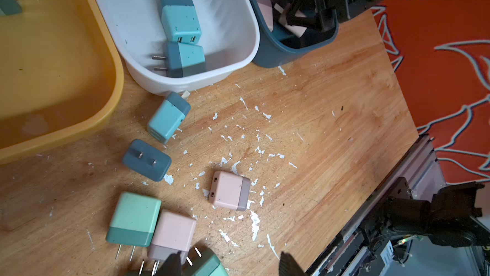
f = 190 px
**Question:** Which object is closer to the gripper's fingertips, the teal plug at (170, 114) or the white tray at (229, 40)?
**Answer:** teal plug

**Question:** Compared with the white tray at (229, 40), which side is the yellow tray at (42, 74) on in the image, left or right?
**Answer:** left

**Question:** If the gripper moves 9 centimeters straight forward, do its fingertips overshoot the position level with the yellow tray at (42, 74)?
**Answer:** No

